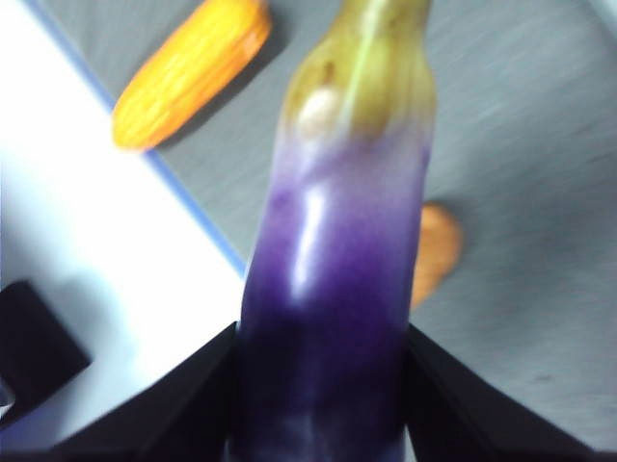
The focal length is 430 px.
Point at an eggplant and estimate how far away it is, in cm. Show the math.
Pixel: (328, 250)
Edge pixels: (260, 224), (419, 239)
Size in pixels = sqrt((419 - 260)^2 + (239 - 224)^2) = 160 px
True size: about 3.4 cm
Depth = focal length * true size / size in pixels = 430 * 3.4 / 160 = 9.1 cm
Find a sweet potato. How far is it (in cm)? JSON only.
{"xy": [436, 250], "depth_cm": 29.8}
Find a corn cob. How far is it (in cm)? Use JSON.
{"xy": [188, 72], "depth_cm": 28.9}
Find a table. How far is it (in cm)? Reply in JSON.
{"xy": [521, 144], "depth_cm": 31.8}
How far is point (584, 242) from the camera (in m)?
0.322
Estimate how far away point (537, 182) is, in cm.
32.0
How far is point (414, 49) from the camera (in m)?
0.088
